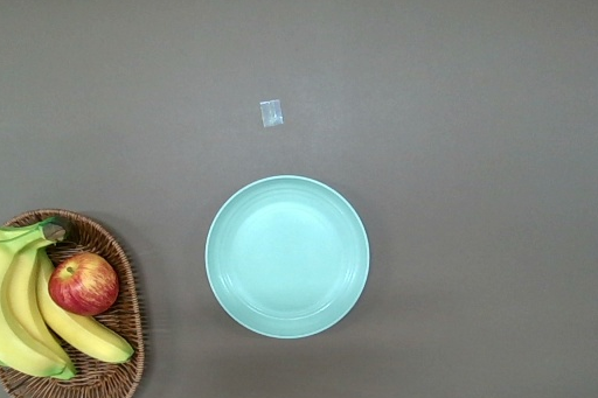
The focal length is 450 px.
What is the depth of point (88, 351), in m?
0.555
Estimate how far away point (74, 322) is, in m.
0.546
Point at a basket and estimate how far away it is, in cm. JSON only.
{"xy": [102, 388], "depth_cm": 59.0}
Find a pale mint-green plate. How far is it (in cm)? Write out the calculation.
Position in the image: (286, 248)
Edges: (206, 256), (368, 256)
Span in the image = 368 - 206 = 162 px
True span ≈ 19.5 cm
Distance from the camera = focal length × true span / span in the image = 450 × 19.5 / 162 = 54.2 cm
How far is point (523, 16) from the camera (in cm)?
51.3
